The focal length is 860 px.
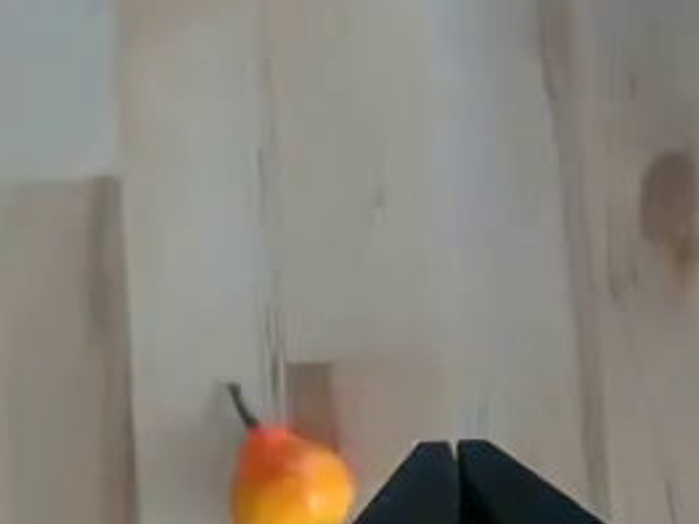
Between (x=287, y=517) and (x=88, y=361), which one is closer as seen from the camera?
(x=287, y=517)

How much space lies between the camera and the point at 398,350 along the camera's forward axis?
239 millimetres

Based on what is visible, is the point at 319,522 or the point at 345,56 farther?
the point at 345,56

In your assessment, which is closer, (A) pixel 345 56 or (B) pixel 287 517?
(B) pixel 287 517

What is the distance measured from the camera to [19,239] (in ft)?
0.815

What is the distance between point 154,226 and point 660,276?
14.3cm

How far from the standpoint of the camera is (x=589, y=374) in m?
0.236

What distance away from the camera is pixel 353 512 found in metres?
0.234

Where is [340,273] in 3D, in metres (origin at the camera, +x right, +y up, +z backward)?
(-0.002, -0.004, -0.242)

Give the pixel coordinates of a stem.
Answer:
[239,406]

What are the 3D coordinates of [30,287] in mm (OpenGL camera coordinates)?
(-90, -8, -247)

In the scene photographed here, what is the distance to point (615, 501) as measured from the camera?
231mm

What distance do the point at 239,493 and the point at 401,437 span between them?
0.048 meters

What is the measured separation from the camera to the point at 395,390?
238 mm

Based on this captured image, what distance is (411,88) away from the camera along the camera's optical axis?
0.247 m

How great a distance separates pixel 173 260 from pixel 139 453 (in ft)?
0.180

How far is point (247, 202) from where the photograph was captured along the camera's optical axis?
0.807ft

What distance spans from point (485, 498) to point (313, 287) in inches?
6.32
